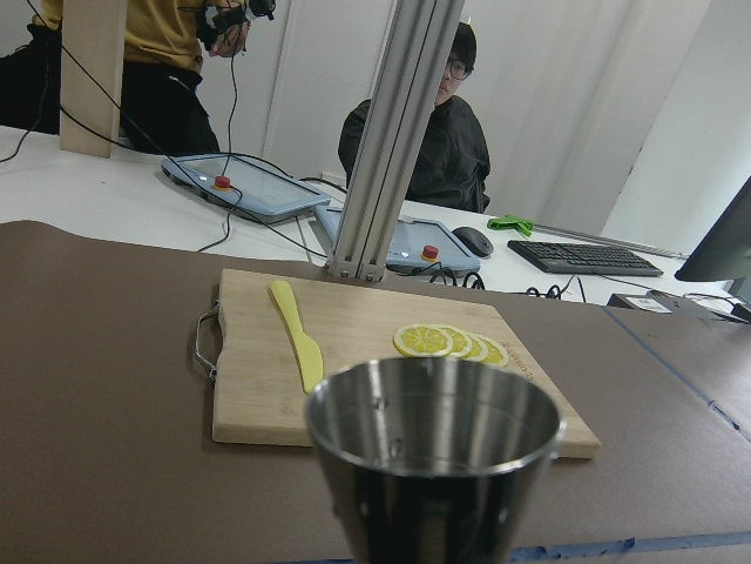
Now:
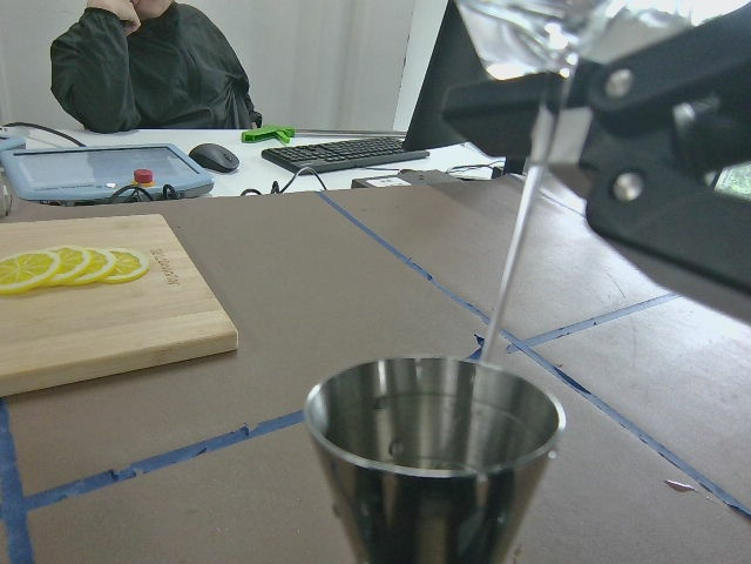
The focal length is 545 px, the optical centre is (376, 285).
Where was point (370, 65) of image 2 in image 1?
[592, 166]
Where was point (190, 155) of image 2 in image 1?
[456, 236]
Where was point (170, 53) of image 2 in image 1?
[440, 138]
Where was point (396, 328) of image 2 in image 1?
[723, 475]
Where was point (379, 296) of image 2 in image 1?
[696, 436]
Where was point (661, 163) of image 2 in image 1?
out of view
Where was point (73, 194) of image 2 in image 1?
hidden
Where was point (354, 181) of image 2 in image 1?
[615, 296]
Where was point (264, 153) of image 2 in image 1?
[511, 243]
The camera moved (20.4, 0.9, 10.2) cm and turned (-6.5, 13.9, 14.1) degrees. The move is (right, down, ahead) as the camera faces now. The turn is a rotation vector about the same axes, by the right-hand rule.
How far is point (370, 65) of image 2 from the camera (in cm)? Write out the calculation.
Same point in image 1: (592, 166)
Lens distortion: small
Corrected for the turn = (592, 166) rotated by (6.5, -13.9, -14.1) degrees = (415, 76)
Parallax in x = 415 - 370 = 45 px
Pixels from centre = 415 - 376 = 39 px
Depth = (focal length * move right - pixels from centre * move ahead) / parallax = (545 * 20.4 - 39 * 10.2) / 45 = (11118 - 397.8) / 45 = 10720.2 / 45 = 238.2 cm
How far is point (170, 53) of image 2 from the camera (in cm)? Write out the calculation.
Same point in image 1: (440, 138)
Lens distortion: small
Corrected for the turn = (440, 138) rotated by (6.5, -13.9, -14.1) degrees = (261, 73)
Parallax in x = 261 - 170 = 91 px
Pixels from centre = 261 - 376 = -115 px
Depth = (focal length * move right - pixels from centre * move ahead) / parallax = (545 * 20.4 - (-115) * 10.2) / 91 = (11118 - (-1173)) / 91 = 12291 / 91 = 135.1 cm
